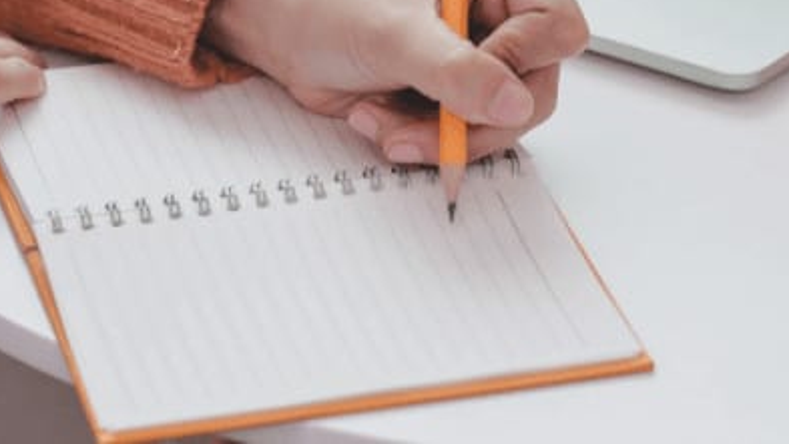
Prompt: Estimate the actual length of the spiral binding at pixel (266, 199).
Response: Probably 5.3 in.

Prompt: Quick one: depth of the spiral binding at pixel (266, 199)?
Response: It's roughly 33.1 in from the lens.

